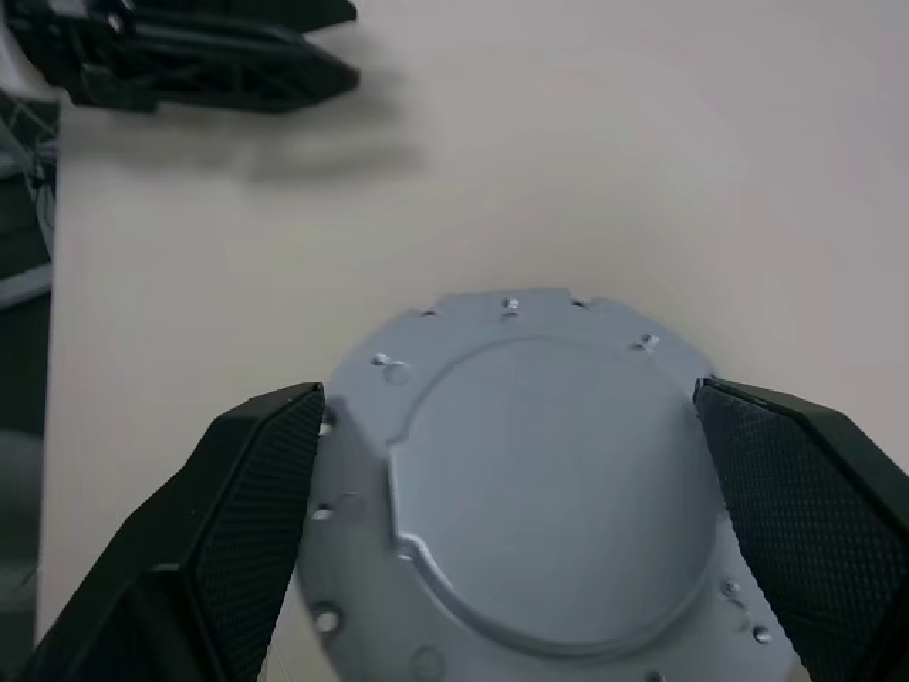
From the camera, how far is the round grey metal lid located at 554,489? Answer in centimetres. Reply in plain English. From the viewpoint of this photo, the round grey metal lid located at 554,489 is 9.1 cm away.
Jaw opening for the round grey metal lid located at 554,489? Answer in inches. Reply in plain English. A gripper closing on the round grey metal lid located at 554,489 needs an opening of about 2.1 in.
